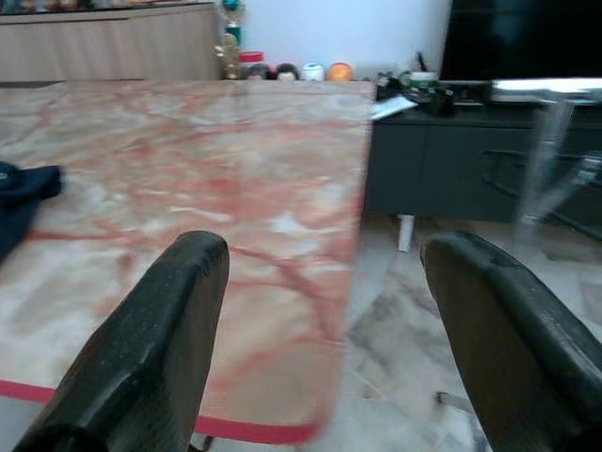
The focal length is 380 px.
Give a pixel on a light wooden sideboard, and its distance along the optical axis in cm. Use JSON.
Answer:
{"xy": [114, 42], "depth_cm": 100.2}

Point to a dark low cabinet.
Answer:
(451, 165)

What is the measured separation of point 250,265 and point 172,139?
0.309m

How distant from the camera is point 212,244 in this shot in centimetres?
9.1

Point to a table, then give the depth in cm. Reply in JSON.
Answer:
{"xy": [189, 180], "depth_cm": 40.1}

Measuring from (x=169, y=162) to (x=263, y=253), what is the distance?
8.62 inches

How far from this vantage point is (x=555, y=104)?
408 mm

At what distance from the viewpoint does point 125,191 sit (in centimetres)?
37.4

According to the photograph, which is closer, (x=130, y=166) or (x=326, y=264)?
(x=326, y=264)

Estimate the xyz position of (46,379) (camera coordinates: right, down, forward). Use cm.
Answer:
(-13.2, 7.9, 19.4)

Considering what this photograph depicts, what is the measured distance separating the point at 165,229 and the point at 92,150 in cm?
23.7

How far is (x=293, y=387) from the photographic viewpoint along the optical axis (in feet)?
0.639

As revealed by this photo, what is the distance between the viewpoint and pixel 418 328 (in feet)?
4.002

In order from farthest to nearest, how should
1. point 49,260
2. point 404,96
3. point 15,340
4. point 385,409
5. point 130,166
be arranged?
1. point 404,96
2. point 385,409
3. point 130,166
4. point 49,260
5. point 15,340

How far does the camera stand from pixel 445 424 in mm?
943

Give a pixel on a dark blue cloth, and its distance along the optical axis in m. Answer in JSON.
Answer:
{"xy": [23, 193], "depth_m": 0.339}

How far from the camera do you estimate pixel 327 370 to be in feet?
0.672

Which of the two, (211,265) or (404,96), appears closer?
(211,265)

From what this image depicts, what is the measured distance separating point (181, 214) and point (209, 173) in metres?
0.094

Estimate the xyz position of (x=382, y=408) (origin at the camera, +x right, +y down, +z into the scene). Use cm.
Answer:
(20.0, 46.7, 97.1)

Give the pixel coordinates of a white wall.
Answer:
[348, 28]

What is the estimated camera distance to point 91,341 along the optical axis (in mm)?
61

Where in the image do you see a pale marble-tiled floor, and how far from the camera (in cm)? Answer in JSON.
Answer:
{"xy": [404, 330], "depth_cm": 120.8}
